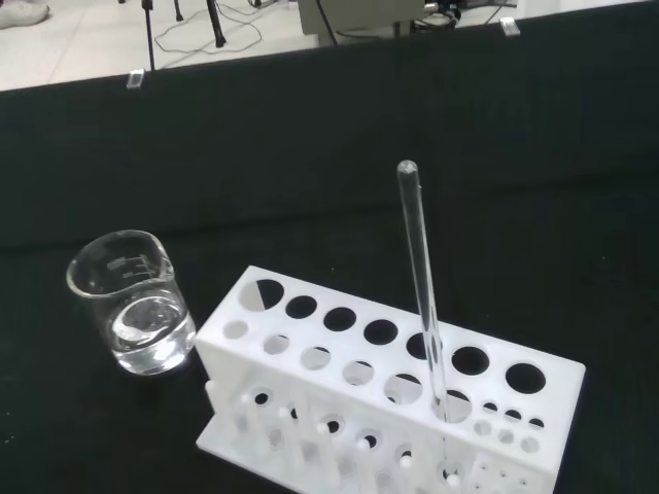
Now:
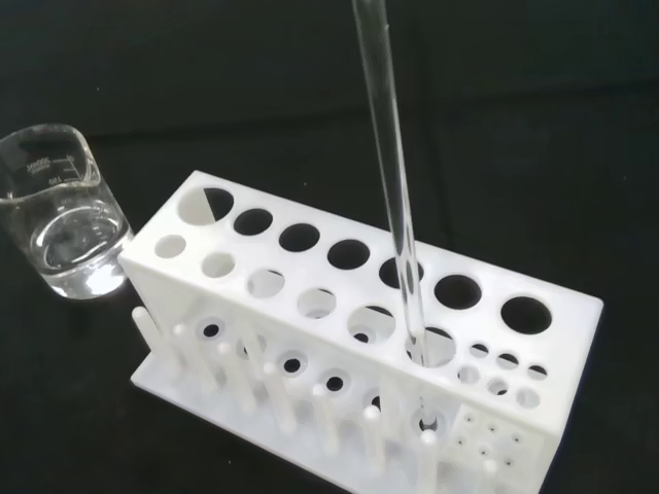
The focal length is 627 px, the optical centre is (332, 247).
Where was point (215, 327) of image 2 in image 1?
[264, 396]
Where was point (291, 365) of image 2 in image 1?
[333, 426]
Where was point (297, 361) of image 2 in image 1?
[336, 423]
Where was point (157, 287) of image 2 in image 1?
[225, 364]
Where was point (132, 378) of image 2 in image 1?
[197, 442]
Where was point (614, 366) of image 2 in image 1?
[602, 421]
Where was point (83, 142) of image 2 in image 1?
[158, 243]
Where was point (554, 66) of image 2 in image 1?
[539, 162]
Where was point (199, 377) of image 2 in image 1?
[256, 438]
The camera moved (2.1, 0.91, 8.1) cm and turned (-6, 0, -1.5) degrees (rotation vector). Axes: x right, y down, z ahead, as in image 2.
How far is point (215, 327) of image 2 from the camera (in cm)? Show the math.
Same point in image 1: (264, 396)
Lens distortion: small
Corrected for the turn = (264, 396) rotated by (6, 0, 1.5) degrees = (262, 326)
Parallax in x = 262 − 215 = 47 px
Pixels from centre = 262 − 332 = -70 px
Depth = (focal length × move right − pixels from centre × move ahead) ÷ parallax = (627 × 2.1 − (-70) × 8.1) ÷ 47 = (1316.7 − (-567)) ÷ 47 = 1883.7 ÷ 47 = 40.1 cm
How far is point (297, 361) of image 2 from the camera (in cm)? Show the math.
Same point in image 1: (336, 423)
Lens distortion: small
Corrected for the turn = (336, 423) rotated by (6, 0, 1.5) degrees = (332, 354)
Parallax in x = 332 − 297 = 35 px
Pixels from centre = 332 − 332 = 0 px
Depth = (focal length × move right − pixels from centre × move ahead) ÷ parallax = (627 × 2.1 − 0 × 8.1) ÷ 35 = (1316.7 − 0) ÷ 35 = 1316.7 ÷ 35 = 37.6 cm
